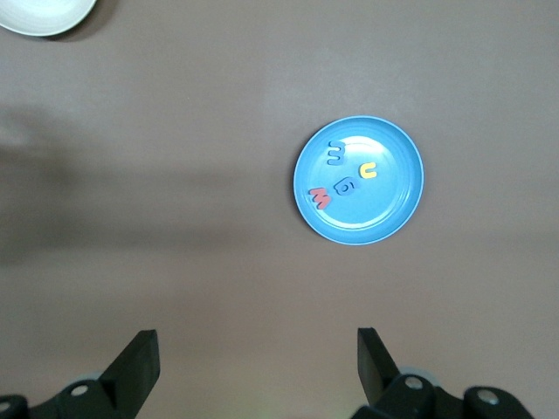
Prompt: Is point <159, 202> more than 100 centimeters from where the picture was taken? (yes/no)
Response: no

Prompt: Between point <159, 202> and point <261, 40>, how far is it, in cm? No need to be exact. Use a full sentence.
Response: The 3D distance between point <261, 40> and point <159, 202> comes to 29 centimeters.

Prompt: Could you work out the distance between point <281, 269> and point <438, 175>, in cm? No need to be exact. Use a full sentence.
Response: The distance of point <281, 269> from point <438, 175> is about 29 centimeters.

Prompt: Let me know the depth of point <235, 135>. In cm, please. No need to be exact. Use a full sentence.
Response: The distance between the lens and point <235, 135> is 52 centimeters.

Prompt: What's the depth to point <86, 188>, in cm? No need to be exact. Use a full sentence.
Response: From the look of it, point <86, 188> is 53 centimeters from the camera.

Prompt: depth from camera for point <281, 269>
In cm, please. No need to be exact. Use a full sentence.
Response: The camera sees point <281, 269> at a depth of 57 centimeters.

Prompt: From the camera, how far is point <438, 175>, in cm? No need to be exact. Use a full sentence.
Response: Looking through the camera, point <438, 175> is about 53 centimeters away.

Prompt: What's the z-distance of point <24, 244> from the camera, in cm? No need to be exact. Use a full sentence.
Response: Point <24, 244> has a depth from the camera of 55 centimeters.

